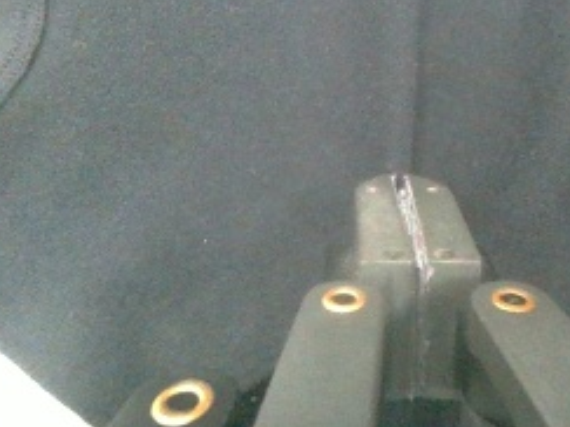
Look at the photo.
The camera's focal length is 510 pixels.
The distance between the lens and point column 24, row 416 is 11 cm.
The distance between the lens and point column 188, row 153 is 12 cm.
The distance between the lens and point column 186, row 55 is 13 cm.
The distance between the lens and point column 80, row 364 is 11 cm.
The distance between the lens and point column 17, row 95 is 14 cm.
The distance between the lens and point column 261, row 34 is 14 cm.
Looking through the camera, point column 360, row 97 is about 13 cm away.
